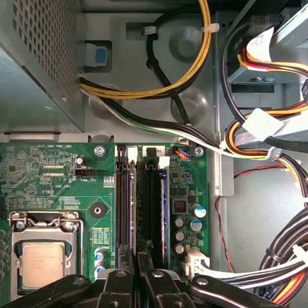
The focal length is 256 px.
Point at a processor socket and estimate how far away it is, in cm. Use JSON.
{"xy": [45, 259], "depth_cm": 17.8}
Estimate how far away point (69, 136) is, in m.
0.193
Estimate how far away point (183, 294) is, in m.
0.087
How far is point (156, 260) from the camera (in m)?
0.167
